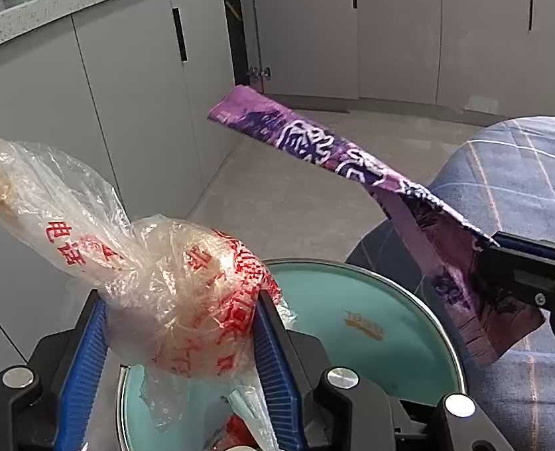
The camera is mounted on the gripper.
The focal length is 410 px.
Depth-wise, of the spot at pixel (380, 157) and the spot at pixel (207, 424), the nearer is the spot at pixel (207, 424).
Measured from the camera, the spot at pixel (20, 89) is 0.505 metres away.
Seen from the camera, the spot at pixel (322, 188) lies at a depth of 1.451 metres.
